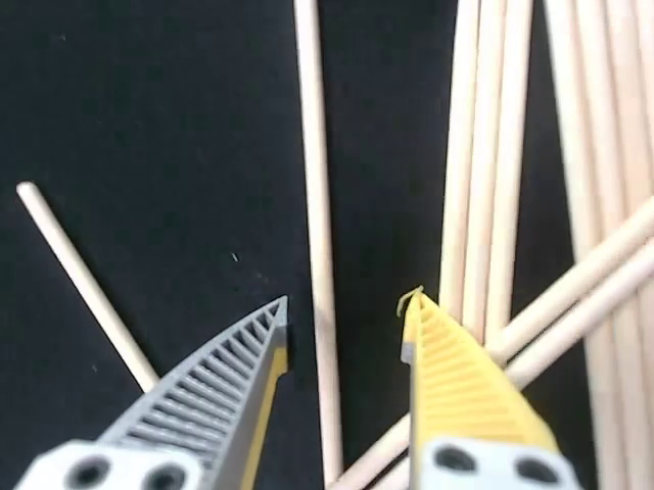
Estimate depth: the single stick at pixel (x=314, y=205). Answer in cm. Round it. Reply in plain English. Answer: The single stick at pixel (x=314, y=205) sits 13cm from the camera.
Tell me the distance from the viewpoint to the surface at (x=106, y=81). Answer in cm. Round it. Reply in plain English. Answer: Measured from the camera, the surface at (x=106, y=81) is 15cm away.
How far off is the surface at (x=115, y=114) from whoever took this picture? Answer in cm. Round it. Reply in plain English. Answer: Seen from the camera, the surface at (x=115, y=114) lies at a depth of 15cm.
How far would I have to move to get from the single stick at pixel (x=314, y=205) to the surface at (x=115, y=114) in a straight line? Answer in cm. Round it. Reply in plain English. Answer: The distance of the single stick at pixel (x=314, y=205) from the surface at (x=115, y=114) is about 7cm.
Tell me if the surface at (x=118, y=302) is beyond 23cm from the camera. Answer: no
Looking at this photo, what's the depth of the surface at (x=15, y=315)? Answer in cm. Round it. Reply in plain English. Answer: The surface at (x=15, y=315) lies at roughly 17cm from the camera.
